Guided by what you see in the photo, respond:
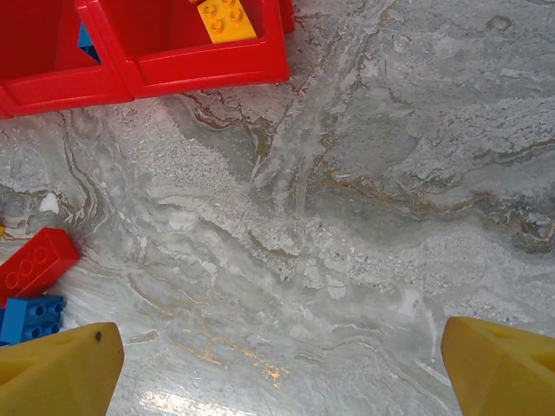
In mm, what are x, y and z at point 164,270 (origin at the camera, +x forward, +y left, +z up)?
(258, 87, -48)

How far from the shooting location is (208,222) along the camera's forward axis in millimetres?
255

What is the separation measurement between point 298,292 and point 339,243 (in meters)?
0.043

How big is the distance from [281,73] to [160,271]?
0.170 m

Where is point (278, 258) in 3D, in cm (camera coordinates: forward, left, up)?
(23.7, 0.0, -3.5)

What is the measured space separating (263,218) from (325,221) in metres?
0.045

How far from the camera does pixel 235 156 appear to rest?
258mm

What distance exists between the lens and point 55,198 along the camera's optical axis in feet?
0.968

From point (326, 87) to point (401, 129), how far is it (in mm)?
63

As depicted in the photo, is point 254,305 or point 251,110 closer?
point 254,305

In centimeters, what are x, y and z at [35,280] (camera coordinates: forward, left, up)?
(25.8, 18.7, -5.5)

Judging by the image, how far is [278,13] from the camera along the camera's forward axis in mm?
202

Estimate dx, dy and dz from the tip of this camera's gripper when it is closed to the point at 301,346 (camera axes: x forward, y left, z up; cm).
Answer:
(13.0, -1.4, -5.6)

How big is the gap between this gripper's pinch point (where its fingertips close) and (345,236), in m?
0.143

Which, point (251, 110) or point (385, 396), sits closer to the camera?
point (385, 396)

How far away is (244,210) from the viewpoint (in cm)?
24.9

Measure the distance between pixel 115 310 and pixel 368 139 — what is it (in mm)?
230

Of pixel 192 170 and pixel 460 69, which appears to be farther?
pixel 192 170

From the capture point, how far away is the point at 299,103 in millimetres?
252

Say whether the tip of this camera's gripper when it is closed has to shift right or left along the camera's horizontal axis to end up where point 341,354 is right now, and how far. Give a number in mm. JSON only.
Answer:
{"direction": "right", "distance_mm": 39}

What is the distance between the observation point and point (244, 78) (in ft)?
0.760

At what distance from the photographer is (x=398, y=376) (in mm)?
206

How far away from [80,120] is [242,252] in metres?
0.198

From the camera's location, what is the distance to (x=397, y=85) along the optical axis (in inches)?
9.26

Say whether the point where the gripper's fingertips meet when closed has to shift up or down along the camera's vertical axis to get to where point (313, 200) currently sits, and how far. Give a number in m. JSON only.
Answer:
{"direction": "up", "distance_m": 0.041}
